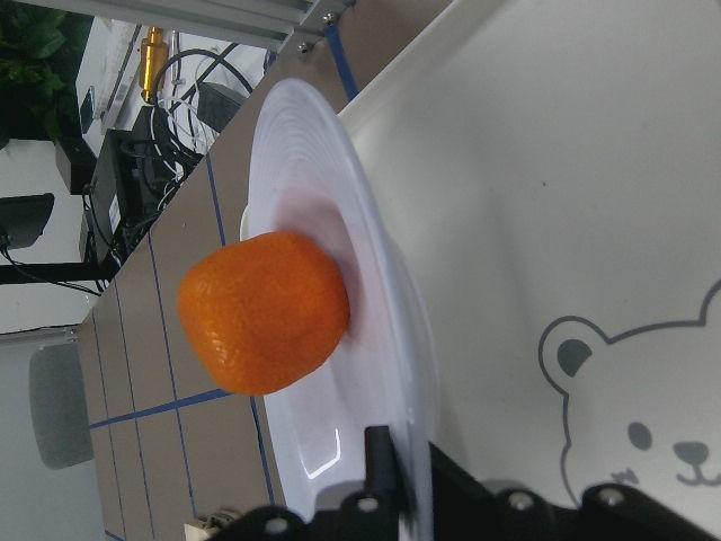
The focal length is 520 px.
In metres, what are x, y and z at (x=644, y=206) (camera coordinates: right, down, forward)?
(0.103, -0.022, 0.193)

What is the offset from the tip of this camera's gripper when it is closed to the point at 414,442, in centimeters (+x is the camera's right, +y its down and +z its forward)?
(0.0, -1.8, -3.6)

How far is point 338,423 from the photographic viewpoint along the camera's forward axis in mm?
247

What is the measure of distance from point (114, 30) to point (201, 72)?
383mm

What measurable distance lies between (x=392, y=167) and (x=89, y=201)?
102.5 cm

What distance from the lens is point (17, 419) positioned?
1713 millimetres

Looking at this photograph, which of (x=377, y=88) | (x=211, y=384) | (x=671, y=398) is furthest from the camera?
(x=211, y=384)

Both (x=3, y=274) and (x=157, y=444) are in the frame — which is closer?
(x=157, y=444)

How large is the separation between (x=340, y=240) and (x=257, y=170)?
2.98 inches

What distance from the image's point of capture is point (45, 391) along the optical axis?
1.72m

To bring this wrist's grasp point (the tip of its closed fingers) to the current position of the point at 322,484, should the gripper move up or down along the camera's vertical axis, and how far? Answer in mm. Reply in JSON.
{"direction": "down", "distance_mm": 49}

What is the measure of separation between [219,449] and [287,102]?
45.9 centimetres

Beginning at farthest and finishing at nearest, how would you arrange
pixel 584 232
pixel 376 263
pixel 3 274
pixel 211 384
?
pixel 3 274 → pixel 211 384 → pixel 584 232 → pixel 376 263

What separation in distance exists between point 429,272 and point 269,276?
104 mm

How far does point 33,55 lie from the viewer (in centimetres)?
206.1

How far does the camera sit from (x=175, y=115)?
71.8 centimetres

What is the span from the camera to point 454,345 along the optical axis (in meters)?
0.27

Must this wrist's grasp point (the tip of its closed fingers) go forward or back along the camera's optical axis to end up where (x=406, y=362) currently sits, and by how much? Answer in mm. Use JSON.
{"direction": "back", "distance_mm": 34}

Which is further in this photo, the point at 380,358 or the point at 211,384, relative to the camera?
the point at 211,384

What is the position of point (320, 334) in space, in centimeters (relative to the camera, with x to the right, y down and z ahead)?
(-1.9, 2.8, 21.8)

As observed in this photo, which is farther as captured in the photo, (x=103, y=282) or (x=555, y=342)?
(x=103, y=282)

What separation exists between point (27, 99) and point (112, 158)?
1665 millimetres

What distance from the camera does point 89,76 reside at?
117.9 cm

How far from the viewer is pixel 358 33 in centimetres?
31.6

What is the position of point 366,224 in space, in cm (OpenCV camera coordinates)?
(0.0, -1.3, 16.5)

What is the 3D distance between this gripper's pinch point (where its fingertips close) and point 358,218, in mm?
79

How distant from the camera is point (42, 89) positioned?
214.1cm
